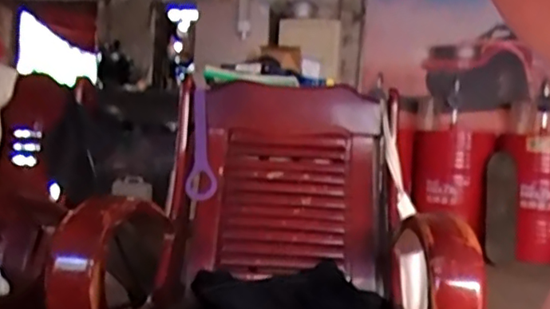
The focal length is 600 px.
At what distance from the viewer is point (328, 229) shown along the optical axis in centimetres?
152.3

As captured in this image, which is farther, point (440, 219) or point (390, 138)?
point (390, 138)

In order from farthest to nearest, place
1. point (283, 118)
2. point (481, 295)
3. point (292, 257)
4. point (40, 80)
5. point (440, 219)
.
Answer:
point (40, 80) > point (283, 118) > point (292, 257) > point (440, 219) > point (481, 295)

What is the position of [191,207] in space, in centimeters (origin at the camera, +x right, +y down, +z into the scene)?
(-21.8, 13.7, 155.2)

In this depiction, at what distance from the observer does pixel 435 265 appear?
3.068 feet

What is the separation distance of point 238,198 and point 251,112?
0.907 ft

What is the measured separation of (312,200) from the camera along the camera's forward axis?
5.120 ft

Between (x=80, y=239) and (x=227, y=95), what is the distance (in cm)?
82.5

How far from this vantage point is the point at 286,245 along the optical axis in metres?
1.498

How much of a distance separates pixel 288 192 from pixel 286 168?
0.070 metres

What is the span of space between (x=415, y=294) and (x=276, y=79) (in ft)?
2.456

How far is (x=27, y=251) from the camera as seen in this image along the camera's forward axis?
4.995 feet

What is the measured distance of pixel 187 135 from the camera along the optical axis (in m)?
1.610

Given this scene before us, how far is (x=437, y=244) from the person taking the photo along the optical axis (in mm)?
966

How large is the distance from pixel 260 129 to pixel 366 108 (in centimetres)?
29.8

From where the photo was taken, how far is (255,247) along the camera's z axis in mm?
1497

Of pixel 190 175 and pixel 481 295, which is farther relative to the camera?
pixel 190 175

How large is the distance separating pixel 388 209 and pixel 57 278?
2.952ft

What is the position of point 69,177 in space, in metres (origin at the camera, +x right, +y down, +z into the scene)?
(-0.553, 0.062, 1.599)

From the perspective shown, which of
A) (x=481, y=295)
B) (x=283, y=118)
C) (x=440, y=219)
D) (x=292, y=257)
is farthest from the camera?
(x=283, y=118)

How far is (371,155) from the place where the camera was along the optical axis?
158.5cm

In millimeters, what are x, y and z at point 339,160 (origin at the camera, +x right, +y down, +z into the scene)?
(174, 15, 1604)
